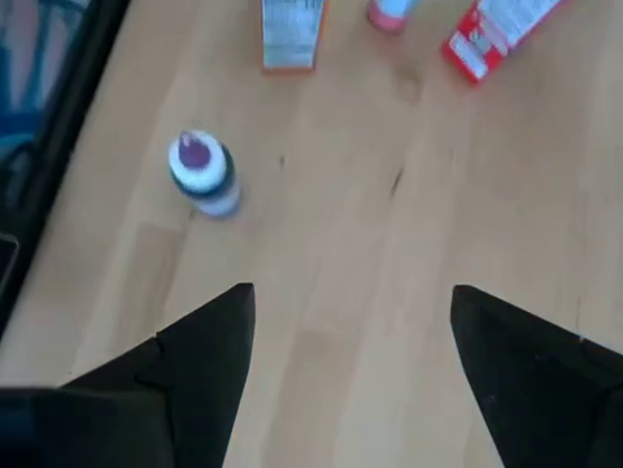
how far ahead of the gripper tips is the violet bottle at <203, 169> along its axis 11.4 centimetres
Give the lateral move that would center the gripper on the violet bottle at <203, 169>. 6.9 centimetres to the left
